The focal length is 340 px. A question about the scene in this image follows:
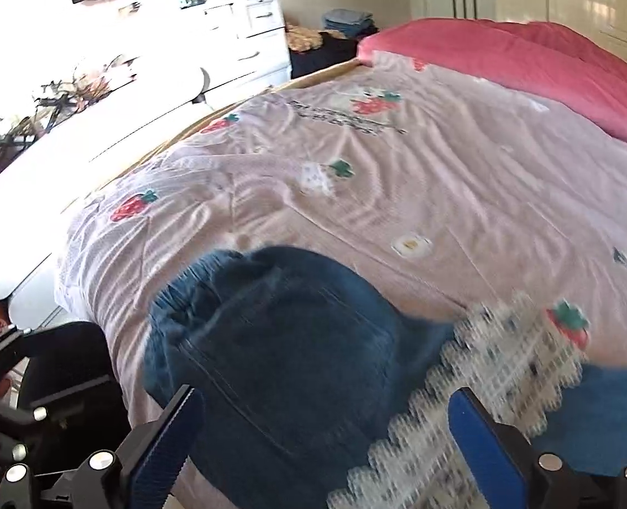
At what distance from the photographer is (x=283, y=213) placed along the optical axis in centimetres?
37.1

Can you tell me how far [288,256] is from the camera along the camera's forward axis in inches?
9.79

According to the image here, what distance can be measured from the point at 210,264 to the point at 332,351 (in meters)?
0.11

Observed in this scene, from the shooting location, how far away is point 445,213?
13.08 inches

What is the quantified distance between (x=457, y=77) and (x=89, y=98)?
1320 mm

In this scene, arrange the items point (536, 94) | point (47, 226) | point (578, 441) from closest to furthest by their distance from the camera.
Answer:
point (578, 441) < point (536, 94) < point (47, 226)

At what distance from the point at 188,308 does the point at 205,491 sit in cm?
13.7

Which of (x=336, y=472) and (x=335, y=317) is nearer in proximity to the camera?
(x=336, y=472)

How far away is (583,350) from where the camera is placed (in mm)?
196

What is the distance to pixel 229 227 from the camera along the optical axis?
36.6 centimetres

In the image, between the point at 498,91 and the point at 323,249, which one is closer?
the point at 323,249

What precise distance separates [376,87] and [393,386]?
0.67 m

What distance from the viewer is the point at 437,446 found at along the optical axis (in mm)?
152

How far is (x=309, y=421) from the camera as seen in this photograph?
0.18 meters

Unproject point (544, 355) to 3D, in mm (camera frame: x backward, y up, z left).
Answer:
(-155, -54, -133)

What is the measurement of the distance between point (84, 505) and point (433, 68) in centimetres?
84.7

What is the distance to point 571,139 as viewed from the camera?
41.4cm

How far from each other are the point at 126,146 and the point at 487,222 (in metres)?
1.30

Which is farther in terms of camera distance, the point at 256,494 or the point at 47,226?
the point at 47,226

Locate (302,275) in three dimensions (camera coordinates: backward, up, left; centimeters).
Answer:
(-24.1, -1.5, 0.8)

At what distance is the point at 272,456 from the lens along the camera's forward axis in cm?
16.9

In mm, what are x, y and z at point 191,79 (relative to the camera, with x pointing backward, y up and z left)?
(-1269, 778, 526)

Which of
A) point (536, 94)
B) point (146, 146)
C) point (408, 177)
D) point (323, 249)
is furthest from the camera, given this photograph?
point (146, 146)
